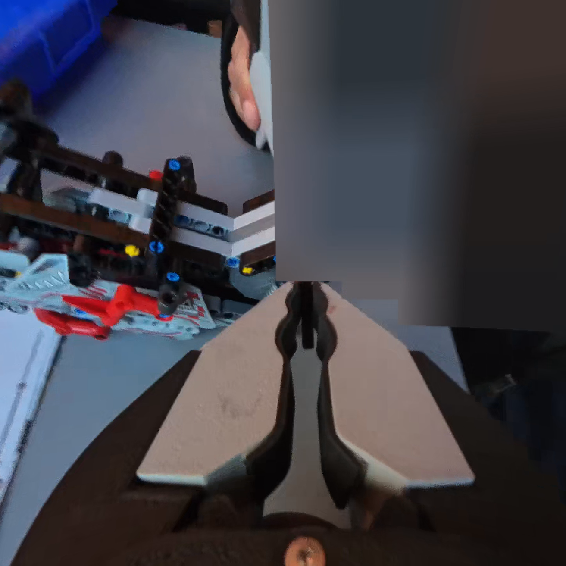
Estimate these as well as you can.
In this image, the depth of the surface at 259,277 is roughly 16.0 cm.
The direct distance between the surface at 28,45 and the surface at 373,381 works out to 31.2 cm.
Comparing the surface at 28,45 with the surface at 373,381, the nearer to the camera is the surface at 373,381.
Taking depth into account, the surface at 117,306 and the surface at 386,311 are 16.1 cm apart.
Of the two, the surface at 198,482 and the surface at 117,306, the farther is the surface at 117,306.
